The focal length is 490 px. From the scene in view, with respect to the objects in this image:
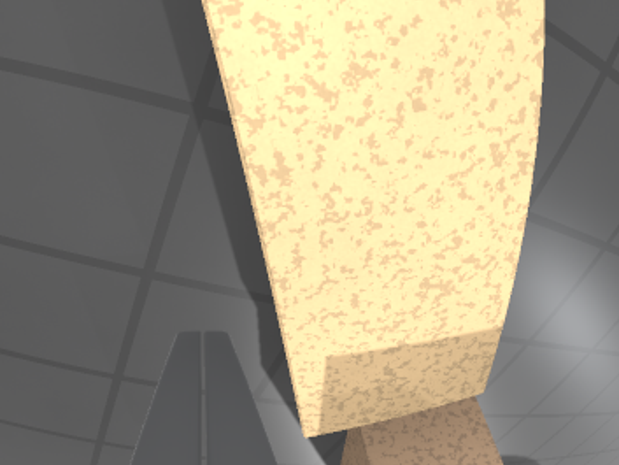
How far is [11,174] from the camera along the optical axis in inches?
4.01

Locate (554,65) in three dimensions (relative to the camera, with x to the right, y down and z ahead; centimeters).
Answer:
(6.5, -4.1, 11.3)

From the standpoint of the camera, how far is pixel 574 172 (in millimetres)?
136

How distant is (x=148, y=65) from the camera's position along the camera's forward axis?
0.10 meters

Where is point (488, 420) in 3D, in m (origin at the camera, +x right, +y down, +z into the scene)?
(0.090, 0.090, 0.219)

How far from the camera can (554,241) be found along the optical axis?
15.2 cm

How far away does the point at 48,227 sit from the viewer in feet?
0.37

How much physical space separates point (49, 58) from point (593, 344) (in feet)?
0.77

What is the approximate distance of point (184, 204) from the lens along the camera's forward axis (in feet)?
0.38

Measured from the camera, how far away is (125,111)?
0.10m

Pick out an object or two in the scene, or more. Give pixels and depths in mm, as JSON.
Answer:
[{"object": "box", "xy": [381, 107], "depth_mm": 82}]

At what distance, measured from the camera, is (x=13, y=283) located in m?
0.12
